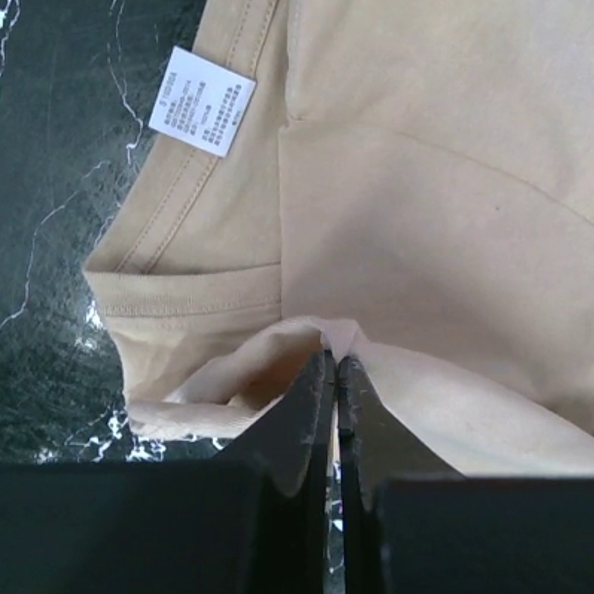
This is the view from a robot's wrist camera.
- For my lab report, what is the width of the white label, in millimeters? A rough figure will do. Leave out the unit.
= 31
